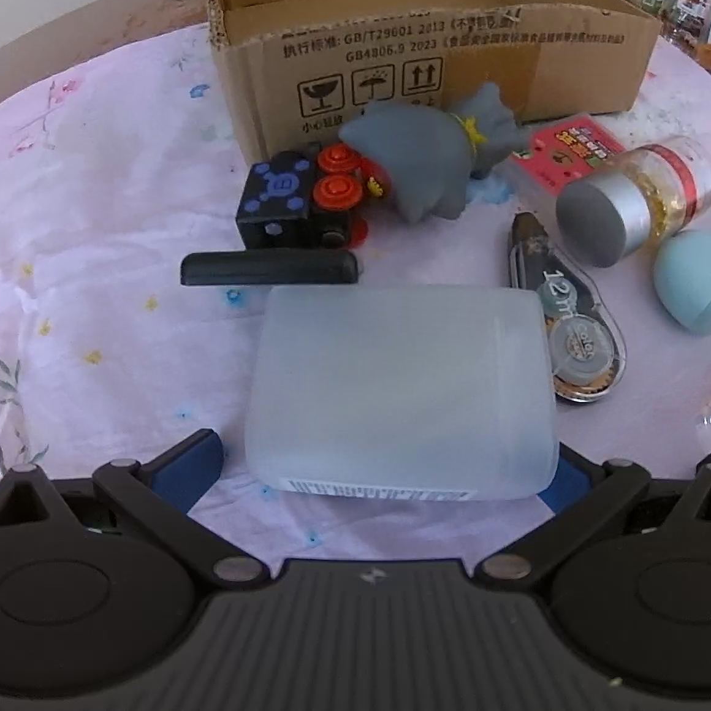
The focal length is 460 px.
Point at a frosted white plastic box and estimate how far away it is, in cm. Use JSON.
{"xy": [399, 393], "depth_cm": 12.0}
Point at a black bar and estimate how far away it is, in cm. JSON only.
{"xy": [271, 270], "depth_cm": 13.0}
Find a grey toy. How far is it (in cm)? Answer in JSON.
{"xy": [427, 160], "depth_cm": 16.8}
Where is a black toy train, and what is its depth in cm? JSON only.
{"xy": [292, 197], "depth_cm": 16.9}
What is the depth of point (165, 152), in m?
0.23
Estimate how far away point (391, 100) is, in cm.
19.4
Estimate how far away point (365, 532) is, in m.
0.14
